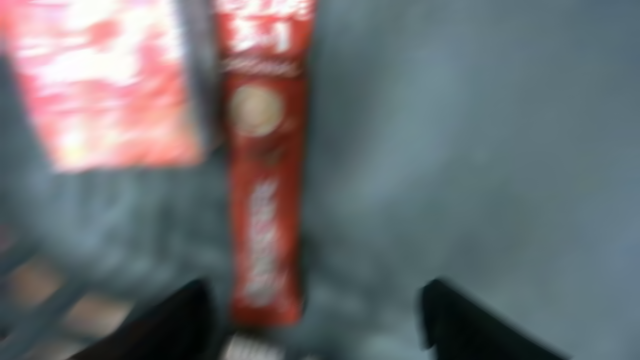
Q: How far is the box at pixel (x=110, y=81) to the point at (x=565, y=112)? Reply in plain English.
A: My estimate is 152 mm.
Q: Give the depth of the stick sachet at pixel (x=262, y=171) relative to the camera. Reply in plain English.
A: 120 mm, roughly.
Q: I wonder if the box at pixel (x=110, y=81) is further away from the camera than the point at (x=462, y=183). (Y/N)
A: N
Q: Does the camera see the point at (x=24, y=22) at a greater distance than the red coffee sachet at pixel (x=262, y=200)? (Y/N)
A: N
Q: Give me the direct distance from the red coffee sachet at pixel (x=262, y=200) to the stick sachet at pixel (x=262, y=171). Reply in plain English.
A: About 13 mm.
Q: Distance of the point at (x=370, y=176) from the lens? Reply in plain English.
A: I'd estimate 131 mm.
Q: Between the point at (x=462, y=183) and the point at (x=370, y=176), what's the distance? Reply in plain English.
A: 37 mm
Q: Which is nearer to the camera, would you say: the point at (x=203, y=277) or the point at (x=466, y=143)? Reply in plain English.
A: I'd say the point at (x=466, y=143).
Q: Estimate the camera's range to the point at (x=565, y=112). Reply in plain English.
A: Somewhere near 117 mm.
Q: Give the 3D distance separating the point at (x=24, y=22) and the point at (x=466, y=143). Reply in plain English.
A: Roughly 144 mm in a straight line.
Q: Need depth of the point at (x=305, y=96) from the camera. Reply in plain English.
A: I'd estimate 120 mm.
